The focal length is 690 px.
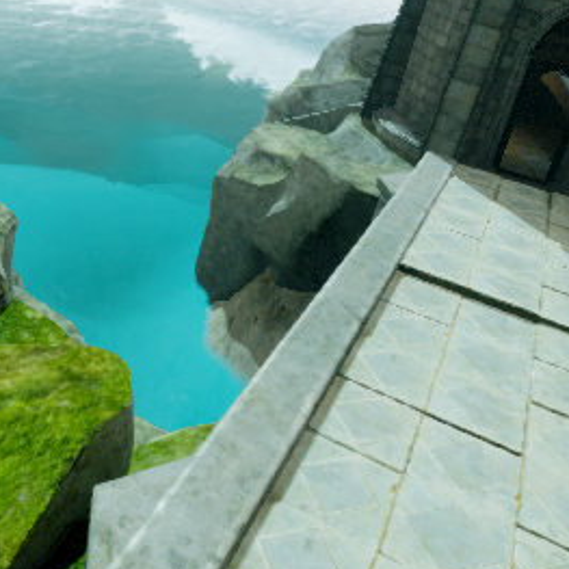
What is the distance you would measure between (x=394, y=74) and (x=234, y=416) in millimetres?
13316

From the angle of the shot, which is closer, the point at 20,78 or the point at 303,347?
the point at 303,347

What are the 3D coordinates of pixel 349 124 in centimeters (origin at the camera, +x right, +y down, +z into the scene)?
(168, -435, 1831)

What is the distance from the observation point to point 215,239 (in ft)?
58.0

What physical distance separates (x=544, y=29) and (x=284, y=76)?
65.4m

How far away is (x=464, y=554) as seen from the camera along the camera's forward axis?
618 centimetres

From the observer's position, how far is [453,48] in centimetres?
1542

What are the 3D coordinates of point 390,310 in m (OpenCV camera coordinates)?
(1.35, 0.28, 9.39)

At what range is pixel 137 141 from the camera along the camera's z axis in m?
36.7

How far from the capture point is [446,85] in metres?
15.0

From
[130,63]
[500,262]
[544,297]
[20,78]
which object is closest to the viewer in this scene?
[544,297]

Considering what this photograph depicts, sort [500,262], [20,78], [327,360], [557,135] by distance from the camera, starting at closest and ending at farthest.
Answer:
[327,360]
[500,262]
[557,135]
[20,78]

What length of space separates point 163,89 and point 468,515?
205ft

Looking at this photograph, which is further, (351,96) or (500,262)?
(351,96)

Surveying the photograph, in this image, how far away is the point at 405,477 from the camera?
267 inches

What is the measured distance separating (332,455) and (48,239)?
18392mm

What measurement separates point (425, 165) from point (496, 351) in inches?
247

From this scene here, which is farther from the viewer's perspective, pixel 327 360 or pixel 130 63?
pixel 130 63

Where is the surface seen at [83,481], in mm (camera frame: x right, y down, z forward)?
(-1804, 1703, 6246)

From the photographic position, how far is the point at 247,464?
6.12 meters

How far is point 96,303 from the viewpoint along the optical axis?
21767 mm

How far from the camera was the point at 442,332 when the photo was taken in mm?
9216

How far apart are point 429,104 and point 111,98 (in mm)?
49958
